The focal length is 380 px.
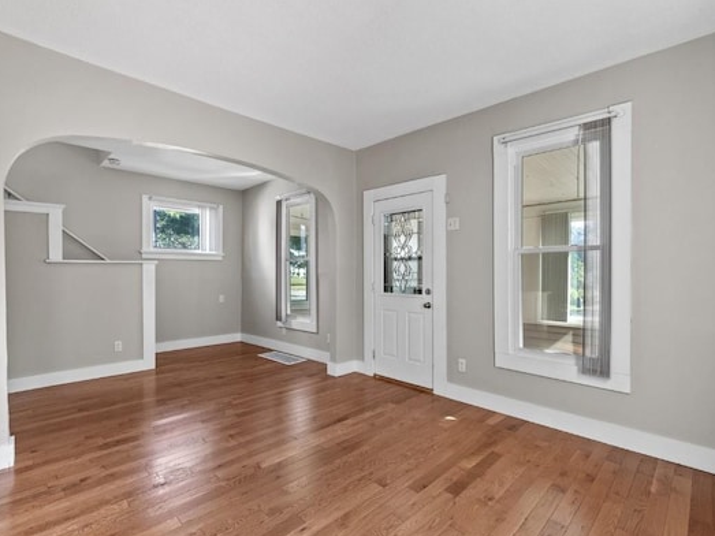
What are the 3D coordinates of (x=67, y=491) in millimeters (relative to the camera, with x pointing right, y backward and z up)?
(-1613, -2118, -1248)

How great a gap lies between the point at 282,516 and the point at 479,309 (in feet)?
7.78

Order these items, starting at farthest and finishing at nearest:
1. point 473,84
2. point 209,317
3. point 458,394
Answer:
point 209,317, point 458,394, point 473,84

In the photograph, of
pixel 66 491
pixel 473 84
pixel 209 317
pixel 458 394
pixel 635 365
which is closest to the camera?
pixel 66 491

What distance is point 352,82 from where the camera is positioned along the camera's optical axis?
3.08m

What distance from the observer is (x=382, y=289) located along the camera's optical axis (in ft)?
14.6

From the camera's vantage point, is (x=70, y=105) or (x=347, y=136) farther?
(x=347, y=136)

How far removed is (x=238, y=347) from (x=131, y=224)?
244 centimetres

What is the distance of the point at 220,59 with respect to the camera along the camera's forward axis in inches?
108

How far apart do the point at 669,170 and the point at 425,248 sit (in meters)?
2.04

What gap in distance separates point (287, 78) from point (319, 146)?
1366mm

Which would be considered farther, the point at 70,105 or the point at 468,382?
the point at 468,382

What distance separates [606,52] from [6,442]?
15.4 feet

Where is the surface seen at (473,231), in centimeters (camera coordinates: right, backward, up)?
(109, -355, 34)

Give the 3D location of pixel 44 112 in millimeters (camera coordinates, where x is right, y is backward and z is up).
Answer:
(-2095, -2602, 1037)

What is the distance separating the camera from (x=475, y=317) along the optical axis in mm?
3541

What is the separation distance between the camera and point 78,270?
4353mm

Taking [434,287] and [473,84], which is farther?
[434,287]

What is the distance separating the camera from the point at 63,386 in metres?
4.08

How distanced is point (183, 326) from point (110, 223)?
6.05 ft

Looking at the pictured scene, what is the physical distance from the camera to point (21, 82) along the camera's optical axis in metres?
2.52

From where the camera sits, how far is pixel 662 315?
252 cm

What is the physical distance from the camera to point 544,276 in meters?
3.16
